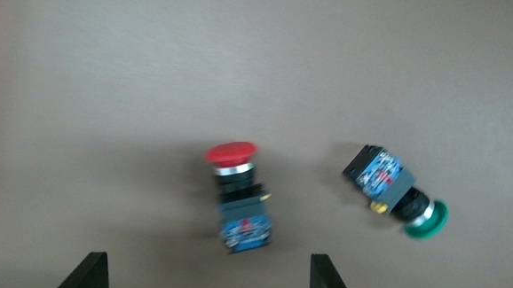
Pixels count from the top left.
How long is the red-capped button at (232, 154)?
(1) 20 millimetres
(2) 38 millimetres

(2) 38 millimetres

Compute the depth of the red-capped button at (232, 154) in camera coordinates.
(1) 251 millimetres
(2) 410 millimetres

(1) 251 millimetres

